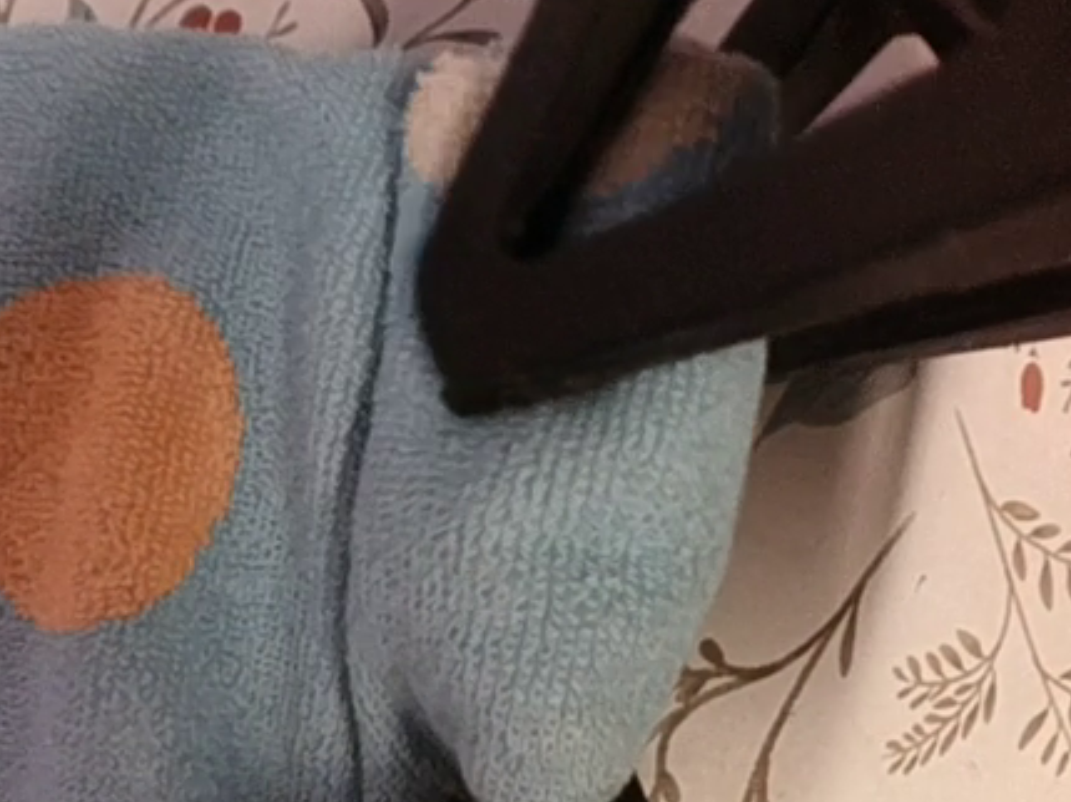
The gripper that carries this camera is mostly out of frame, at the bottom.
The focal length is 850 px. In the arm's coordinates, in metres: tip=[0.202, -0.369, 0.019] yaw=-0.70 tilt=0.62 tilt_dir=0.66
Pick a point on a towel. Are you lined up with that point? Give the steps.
Towel: at (158, 606)
Spot straight below the gripper: (548, 798)
Error right in the image ≈ -0.046 m
Error up in the image ≈ 0.024 m
Image right, in the arm's axes = (cos(yaw), sin(yaw)) = (cos(-0.70), sin(-0.70)) = (0.765, -0.644)
Image up, in the arm's axes = (-sin(yaw), cos(yaw)) = (0.644, 0.765)
Move = error right · image right + error up · image up = -0.046 · (0.765, -0.644) + 0.024 · (0.644, 0.765) = (-0.020, 0.048) m
Goal = tip + move = (0.202, -0.369) + (-0.020, 0.048) = (0.182, -0.321) m
Distance to move = √((-0.020)² + 0.048²) = 0.052 m
Lined up (within 0.02 m)? 0.052 ≥ 0.02, so no
